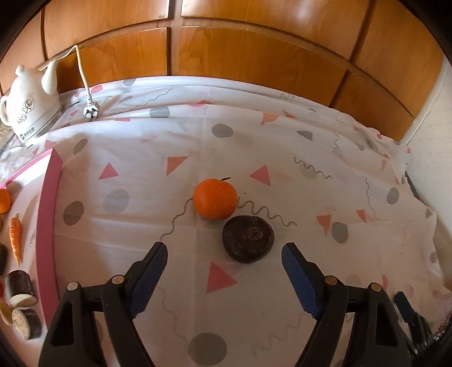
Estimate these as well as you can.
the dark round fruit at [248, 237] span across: 1.7 in
